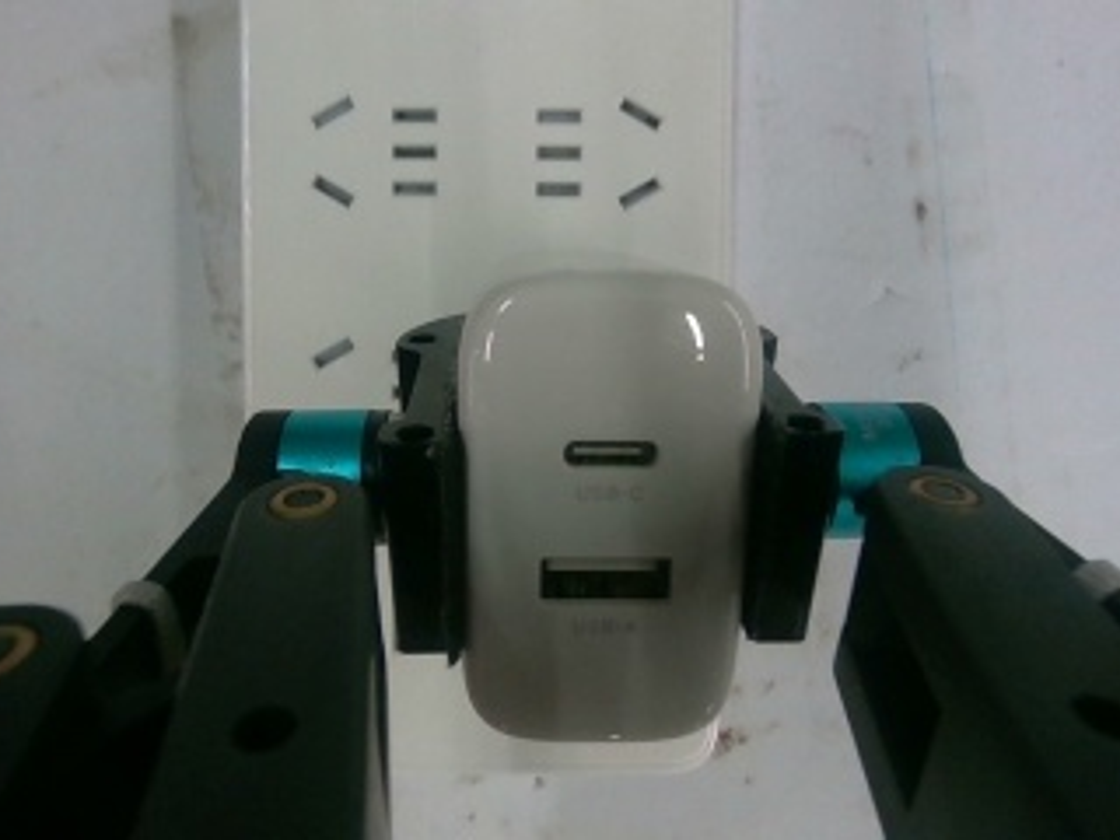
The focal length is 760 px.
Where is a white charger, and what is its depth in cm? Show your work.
Position in the image: (614, 376)
Edges: (610, 274), (610, 740)
Apparent span = 740 - 274 = 466 px
Physical span ~ 6.0 cm
Distance = focal length * physical span / apparent span = 760 * 6.0 / 466 = 9.8 cm
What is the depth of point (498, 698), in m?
0.10
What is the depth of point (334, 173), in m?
0.13
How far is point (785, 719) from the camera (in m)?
0.17
